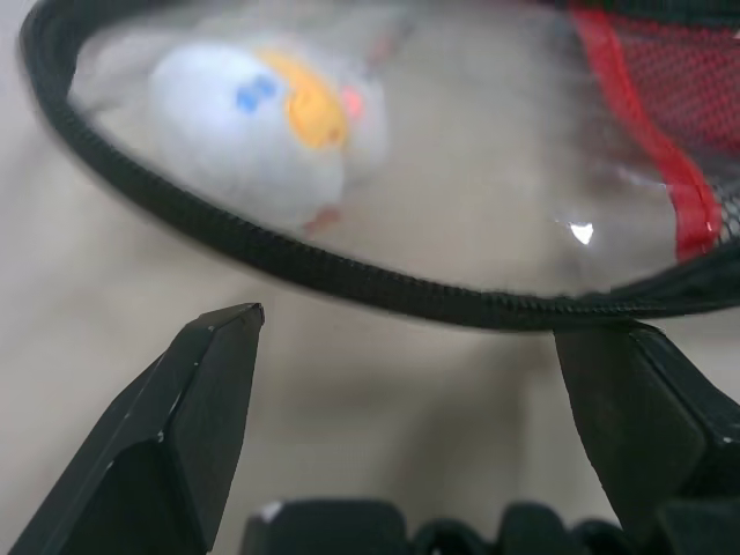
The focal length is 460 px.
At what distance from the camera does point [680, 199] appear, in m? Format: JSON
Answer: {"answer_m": 0.103}
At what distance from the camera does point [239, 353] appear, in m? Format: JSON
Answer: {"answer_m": 0.084}
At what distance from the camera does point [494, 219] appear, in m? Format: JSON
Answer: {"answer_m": 0.136}
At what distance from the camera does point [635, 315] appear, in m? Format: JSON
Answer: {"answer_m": 0.079}
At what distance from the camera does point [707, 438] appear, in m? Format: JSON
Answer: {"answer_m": 0.057}
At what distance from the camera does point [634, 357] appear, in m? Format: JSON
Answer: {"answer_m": 0.070}
